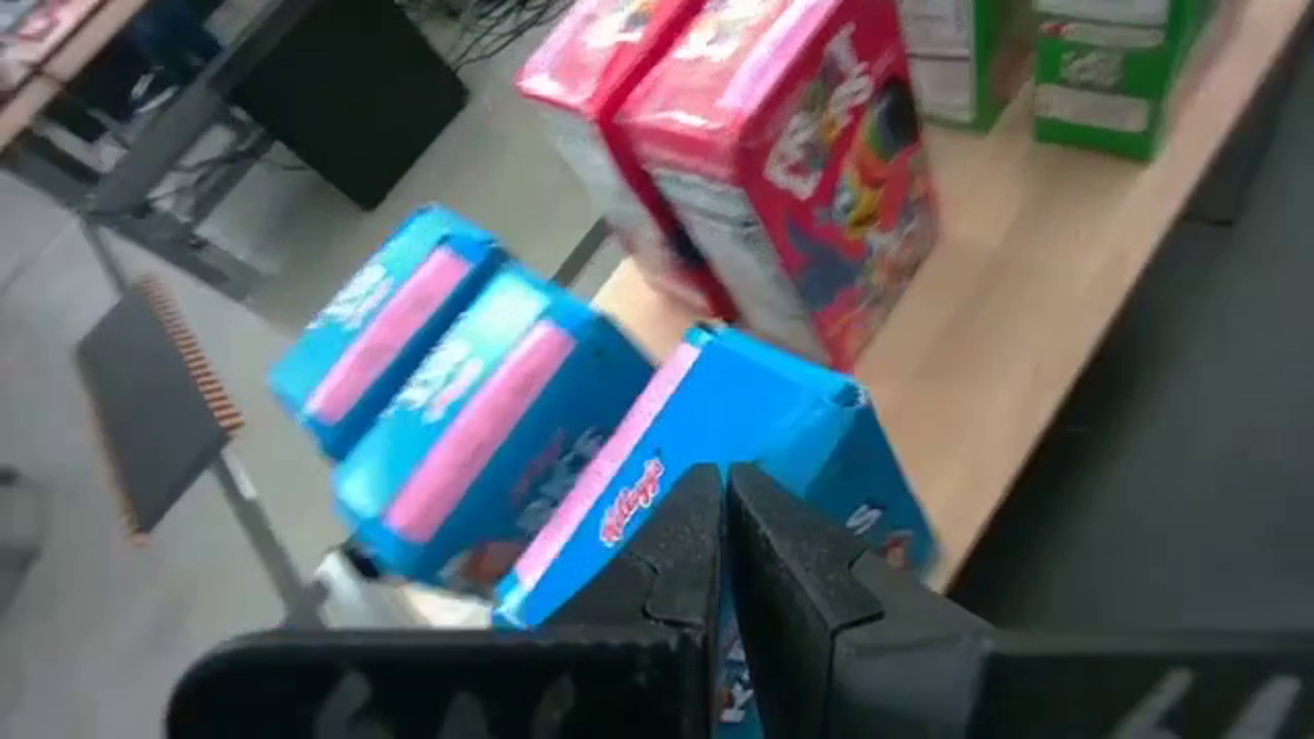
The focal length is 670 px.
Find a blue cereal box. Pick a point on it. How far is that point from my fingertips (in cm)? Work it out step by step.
Where the fingertips would meet: at (724, 492), depth ≈ 11.0 cm
Blue cereal box: at (354, 358), depth ≈ 17.3 cm
Forward = object depth - fingertip depth = 17.3 - 11.0 = 6.3 cm
Right of the fingertips ≈ -9.1 cm
Down from the fingertips ≈ -2.4 cm
Total distance = sqrt(forward^2 + right^2 + down^2) = sqrt(6.3^2 + (-9.1)^2 + (-2.4)^2) = 11.3 cm
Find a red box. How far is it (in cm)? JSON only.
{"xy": [768, 120], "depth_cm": 16.4}
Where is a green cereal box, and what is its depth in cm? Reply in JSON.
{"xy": [1124, 50], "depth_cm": 20.3}
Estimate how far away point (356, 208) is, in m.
2.375
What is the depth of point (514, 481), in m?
0.148
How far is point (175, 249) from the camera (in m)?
2.359
